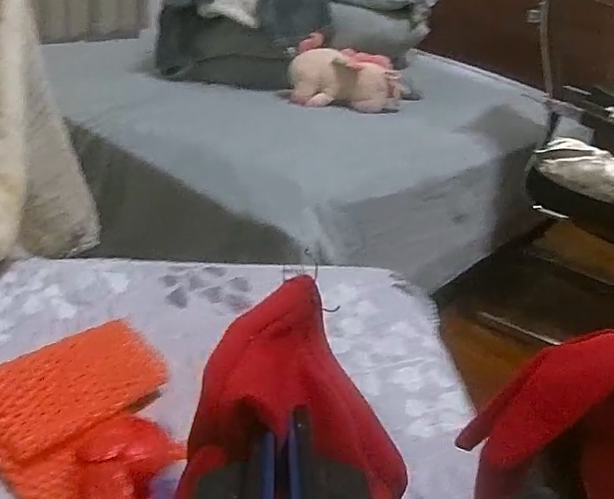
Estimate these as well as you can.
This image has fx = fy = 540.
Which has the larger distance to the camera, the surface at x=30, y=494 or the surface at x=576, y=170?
The surface at x=576, y=170

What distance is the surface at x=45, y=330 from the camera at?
41.1cm

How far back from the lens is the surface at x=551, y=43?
108.4cm

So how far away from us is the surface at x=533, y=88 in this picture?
226.3cm

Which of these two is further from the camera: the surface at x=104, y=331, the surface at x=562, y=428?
The surface at x=104, y=331

